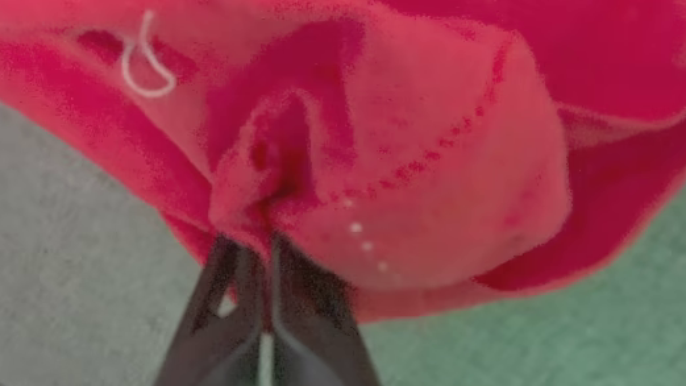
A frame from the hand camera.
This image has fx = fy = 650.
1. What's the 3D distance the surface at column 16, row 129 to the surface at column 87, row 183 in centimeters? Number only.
1.8
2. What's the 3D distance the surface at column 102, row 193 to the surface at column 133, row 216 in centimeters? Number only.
0.7
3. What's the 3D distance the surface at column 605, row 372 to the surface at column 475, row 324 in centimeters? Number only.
1.9
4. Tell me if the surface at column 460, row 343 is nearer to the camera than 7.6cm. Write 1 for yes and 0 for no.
0
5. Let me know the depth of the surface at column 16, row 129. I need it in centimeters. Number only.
11.5
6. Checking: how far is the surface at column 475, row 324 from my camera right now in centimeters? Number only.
10.7
